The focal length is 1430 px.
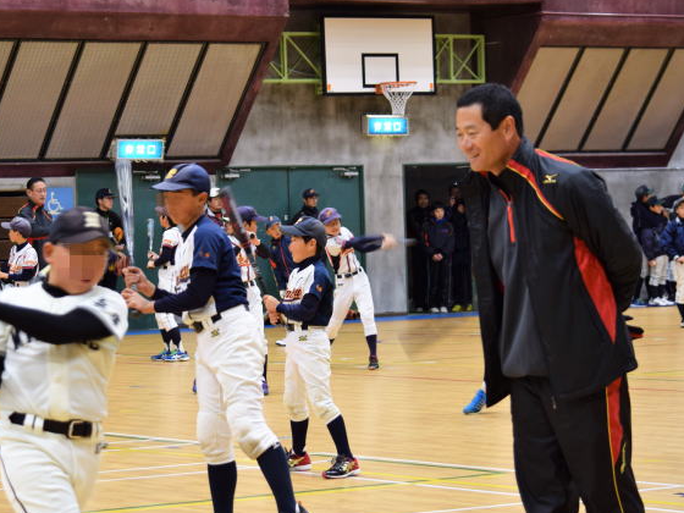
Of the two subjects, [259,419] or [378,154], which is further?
[378,154]

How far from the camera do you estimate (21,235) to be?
20.9 metres

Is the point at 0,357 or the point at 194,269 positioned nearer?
the point at 0,357

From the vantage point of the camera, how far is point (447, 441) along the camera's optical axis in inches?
512

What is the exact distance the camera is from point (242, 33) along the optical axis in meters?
28.0

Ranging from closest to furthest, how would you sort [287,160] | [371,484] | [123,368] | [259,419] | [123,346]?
1. [259,419]
2. [371,484]
3. [123,368]
4. [123,346]
5. [287,160]

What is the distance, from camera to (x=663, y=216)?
31814 mm

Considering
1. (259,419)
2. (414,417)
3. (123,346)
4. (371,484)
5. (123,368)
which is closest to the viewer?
(259,419)

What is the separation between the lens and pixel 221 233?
29.1ft

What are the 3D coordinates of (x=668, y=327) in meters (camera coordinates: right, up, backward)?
(6.06, -1.33, -26.79)

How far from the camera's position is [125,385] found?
62.2 feet

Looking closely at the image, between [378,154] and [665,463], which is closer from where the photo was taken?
[665,463]

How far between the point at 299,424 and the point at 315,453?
2.94ft

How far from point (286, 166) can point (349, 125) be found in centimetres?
181

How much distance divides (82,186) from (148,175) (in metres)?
1.40

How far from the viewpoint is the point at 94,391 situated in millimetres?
5595

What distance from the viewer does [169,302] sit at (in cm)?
856

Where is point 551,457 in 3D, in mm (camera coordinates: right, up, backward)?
(866, -831, -5956)

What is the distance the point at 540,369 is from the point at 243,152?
25110 mm

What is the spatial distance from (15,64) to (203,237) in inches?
745

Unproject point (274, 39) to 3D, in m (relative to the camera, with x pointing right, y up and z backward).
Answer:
(-1.35, 4.31, -28.45)

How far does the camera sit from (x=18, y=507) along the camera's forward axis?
17.7ft

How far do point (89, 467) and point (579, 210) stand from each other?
7.29 feet
